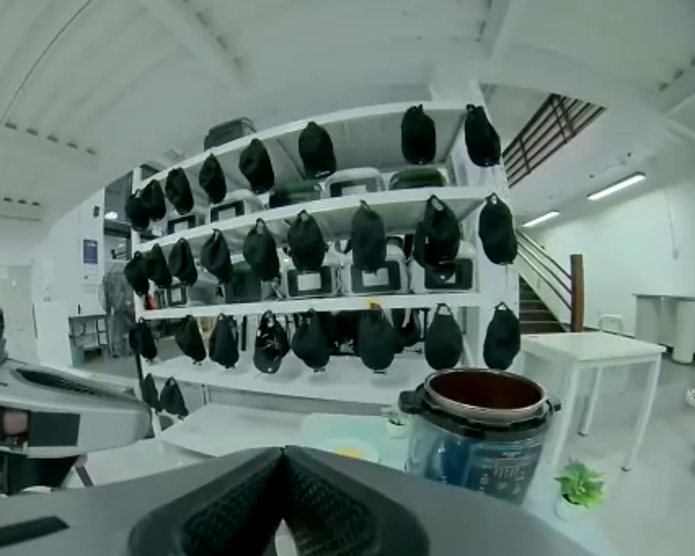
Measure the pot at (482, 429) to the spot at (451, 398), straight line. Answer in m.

About 0.200 m.

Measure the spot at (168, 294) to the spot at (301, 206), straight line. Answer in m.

About 1.053 m.

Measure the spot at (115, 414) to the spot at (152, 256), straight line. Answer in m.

About 1.408 m.

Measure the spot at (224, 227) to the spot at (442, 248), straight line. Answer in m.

About 0.972 m.

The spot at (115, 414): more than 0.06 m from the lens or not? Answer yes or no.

Yes.

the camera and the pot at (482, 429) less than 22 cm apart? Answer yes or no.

No.

